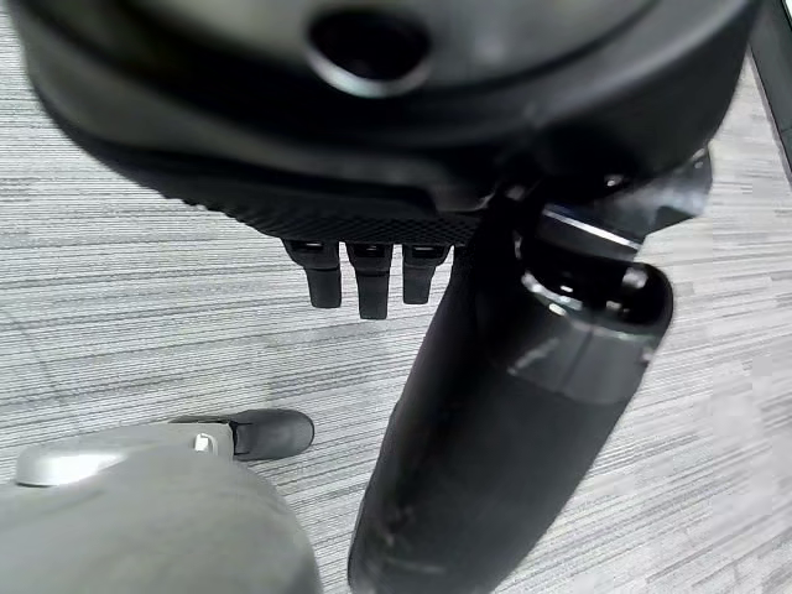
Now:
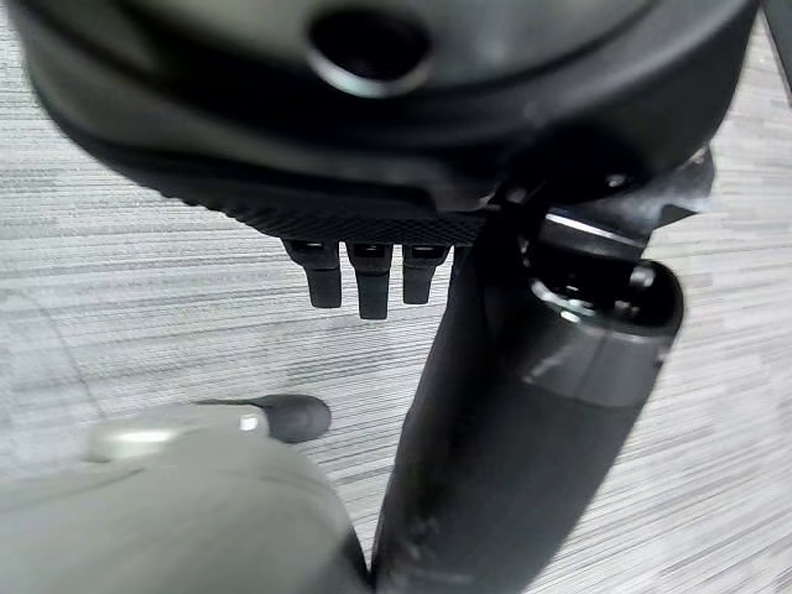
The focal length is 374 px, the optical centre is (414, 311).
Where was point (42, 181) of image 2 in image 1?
[15, 190]
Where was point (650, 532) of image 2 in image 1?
[638, 540]
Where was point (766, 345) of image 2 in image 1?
[748, 350]
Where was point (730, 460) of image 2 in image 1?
[716, 465]
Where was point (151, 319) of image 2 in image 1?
[127, 333]
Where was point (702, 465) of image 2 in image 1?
[688, 471]
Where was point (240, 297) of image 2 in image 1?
[221, 309]
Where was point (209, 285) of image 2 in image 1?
[188, 296]
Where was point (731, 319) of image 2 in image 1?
[714, 325]
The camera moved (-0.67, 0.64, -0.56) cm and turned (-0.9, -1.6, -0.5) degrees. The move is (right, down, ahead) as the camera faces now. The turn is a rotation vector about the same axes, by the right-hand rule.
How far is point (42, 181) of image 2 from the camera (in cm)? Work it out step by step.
In image 1: (15, 190)
Lens distortion: small
With the camera's turn undone = (15, 190) rotated by (0.9, 1.6, 0.5) degrees = (36, 184)
Parallax in x = 36 - 42 = -6 px, too small to triangulate
Depth by eye ~ 47.7 cm
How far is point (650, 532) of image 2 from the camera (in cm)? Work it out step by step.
In image 1: (638, 540)
Lens distortion: small
With the camera's turn undone = (638, 540) rotated by (0.9, 1.6, 0.5) degrees = (648, 538)
Parallax in y = 538 - 532 = 6 px, too small to triangulate
Depth by eye ~ 70.3 cm
